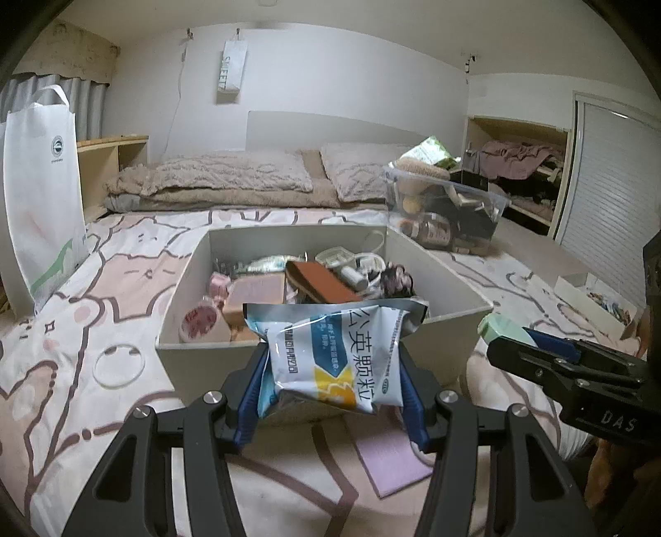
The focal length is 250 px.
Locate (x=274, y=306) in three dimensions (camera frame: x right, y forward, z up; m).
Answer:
(-0.027, 0.127, -0.012)

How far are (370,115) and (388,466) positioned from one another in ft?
4.959

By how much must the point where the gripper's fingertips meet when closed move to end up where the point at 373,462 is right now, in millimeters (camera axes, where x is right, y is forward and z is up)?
(41, 49, -123)

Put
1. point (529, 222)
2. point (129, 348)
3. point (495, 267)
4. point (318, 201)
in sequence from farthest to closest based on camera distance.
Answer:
point (529, 222) > point (318, 201) > point (495, 267) > point (129, 348)

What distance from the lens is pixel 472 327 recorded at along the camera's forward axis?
221 millimetres

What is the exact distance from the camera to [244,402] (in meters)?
0.077

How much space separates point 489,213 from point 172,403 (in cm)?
83.6

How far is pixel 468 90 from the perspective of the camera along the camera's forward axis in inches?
45.92

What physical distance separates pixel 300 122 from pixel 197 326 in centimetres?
126.9

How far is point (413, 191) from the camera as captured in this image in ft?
2.063

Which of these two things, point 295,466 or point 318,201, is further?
point 318,201

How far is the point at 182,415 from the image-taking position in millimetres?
70

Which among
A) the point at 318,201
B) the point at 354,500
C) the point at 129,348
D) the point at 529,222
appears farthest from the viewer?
the point at 529,222

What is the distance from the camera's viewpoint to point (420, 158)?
613 millimetres

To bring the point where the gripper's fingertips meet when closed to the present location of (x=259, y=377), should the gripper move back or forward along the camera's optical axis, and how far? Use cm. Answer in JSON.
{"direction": "back", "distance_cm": 3.8}

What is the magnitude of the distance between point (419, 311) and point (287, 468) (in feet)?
0.571

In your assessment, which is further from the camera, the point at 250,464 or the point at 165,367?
the point at 250,464

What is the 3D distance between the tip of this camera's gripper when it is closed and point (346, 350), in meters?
0.025

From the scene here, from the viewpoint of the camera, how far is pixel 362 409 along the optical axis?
0.096 m

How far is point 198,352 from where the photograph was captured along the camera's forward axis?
151 mm

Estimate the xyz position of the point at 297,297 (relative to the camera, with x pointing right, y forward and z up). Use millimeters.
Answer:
(-34, 289, -16)

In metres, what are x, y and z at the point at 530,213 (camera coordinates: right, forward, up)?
(1.126, 1.035, 0.385)

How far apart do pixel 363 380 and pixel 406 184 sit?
2.088 ft

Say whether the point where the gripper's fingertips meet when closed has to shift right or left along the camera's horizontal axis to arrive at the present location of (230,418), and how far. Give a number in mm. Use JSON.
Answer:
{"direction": "left", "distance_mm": 32}

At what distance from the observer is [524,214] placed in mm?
1092

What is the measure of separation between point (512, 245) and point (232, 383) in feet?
3.441

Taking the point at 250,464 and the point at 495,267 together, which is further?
the point at 495,267
